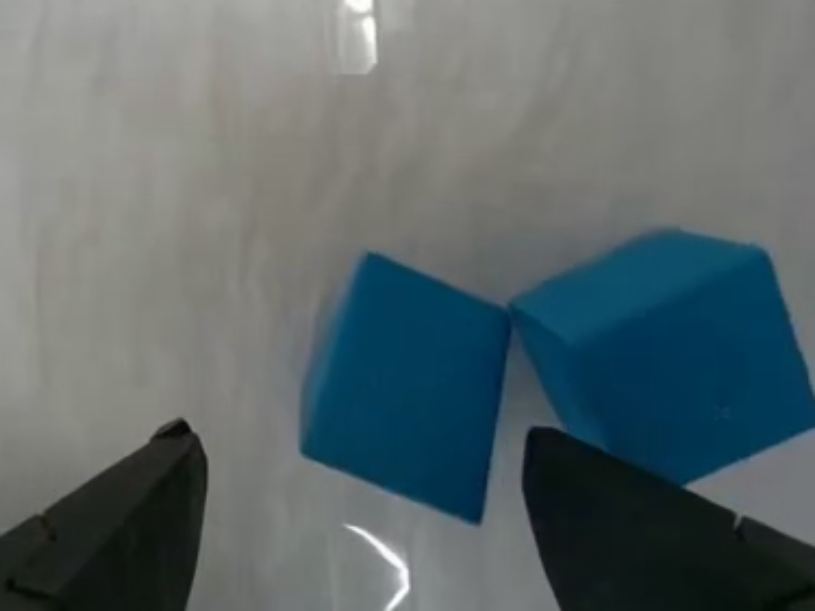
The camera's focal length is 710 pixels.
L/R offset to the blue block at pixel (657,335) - right 4.0 centimetres
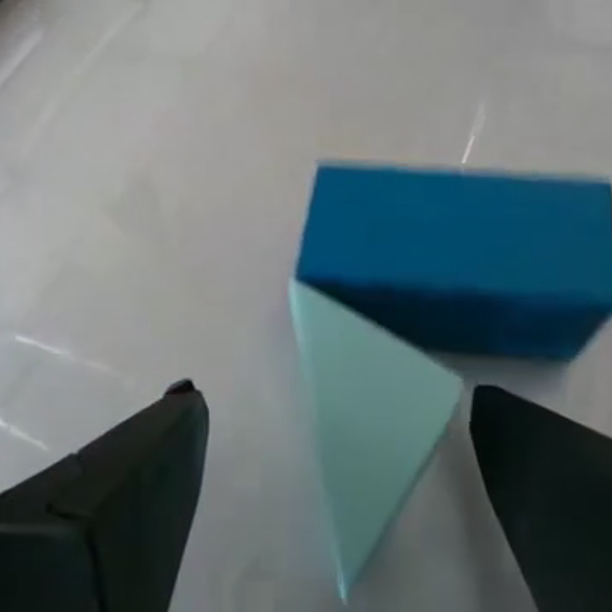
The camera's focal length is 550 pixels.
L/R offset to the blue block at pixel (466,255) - right 2.1 centimetres
